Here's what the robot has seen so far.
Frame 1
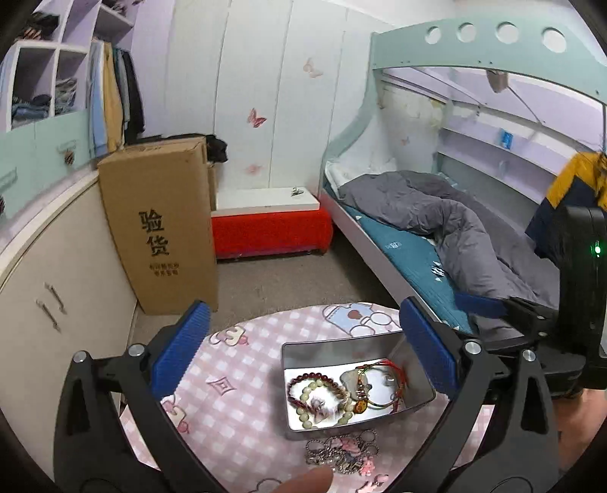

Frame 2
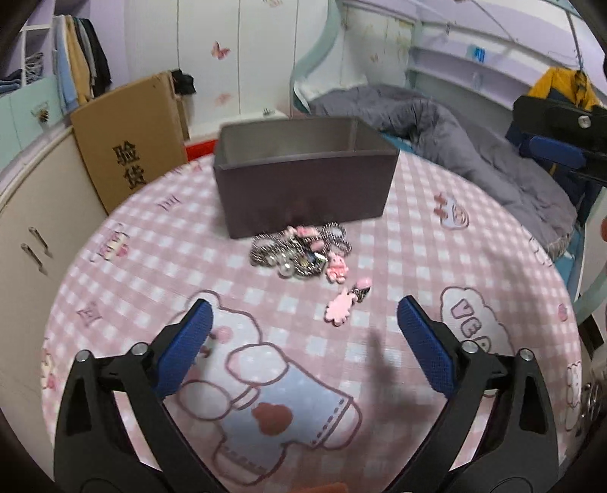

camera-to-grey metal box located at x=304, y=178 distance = 0.17 meters.
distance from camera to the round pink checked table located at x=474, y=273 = 0.17 meters.
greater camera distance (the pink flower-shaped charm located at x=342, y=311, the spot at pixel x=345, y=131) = The spot at pixel x=345, y=131.
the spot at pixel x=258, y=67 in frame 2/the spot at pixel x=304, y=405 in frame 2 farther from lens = The spot at pixel x=258, y=67 in frame 2.
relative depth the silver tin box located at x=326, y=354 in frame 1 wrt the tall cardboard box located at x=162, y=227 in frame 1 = -0.60 meters.
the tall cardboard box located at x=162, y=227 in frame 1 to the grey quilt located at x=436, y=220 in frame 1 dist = 1.28 meters.
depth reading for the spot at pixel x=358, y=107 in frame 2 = 1.20 meters.
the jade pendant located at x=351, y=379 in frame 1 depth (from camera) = 0.24 meters.
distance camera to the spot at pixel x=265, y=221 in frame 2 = 0.19 meters.
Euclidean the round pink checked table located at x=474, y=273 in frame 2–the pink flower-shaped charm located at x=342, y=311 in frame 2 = 0.13 meters.
